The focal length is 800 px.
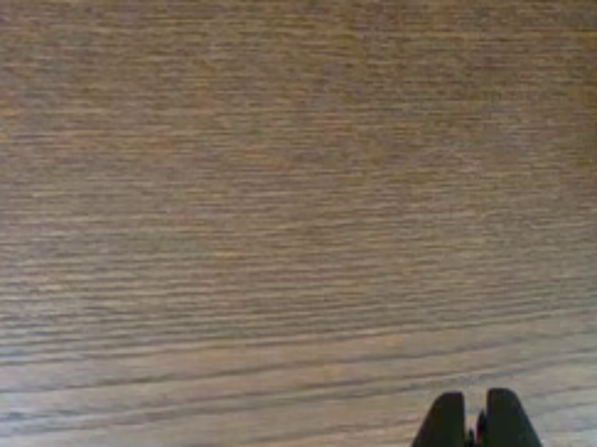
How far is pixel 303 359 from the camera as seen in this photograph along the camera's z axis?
0.755 feet

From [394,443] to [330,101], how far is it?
3.89 inches

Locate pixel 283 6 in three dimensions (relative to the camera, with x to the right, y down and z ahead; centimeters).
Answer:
(-0.4, -5.7, 21.0)

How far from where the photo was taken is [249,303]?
22.8 cm

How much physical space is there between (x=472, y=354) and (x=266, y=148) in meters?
0.082

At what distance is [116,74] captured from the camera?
0.712 ft

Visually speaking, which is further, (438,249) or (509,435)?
(438,249)

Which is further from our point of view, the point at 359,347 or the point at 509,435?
the point at 359,347

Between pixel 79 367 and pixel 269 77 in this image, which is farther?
pixel 79 367

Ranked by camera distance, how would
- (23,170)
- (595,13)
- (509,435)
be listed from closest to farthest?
(509,435) < (595,13) < (23,170)

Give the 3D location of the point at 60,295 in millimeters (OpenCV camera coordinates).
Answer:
(-60, 18, 230)

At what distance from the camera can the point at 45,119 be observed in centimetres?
22.1

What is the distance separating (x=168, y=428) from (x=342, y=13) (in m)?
0.123

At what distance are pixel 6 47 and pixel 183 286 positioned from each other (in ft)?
0.246

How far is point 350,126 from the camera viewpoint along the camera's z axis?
0.215m

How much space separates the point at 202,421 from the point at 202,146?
0.076 metres

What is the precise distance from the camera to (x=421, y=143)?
0.705ft

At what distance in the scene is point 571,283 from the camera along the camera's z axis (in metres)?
0.220

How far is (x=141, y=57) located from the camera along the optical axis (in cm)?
21.6

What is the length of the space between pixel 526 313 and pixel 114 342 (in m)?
0.112

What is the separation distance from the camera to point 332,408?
0.763 ft

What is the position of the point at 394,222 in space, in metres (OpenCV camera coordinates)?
(0.026, 0.000, 0.220)

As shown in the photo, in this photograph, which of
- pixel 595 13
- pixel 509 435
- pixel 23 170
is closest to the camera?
pixel 509 435
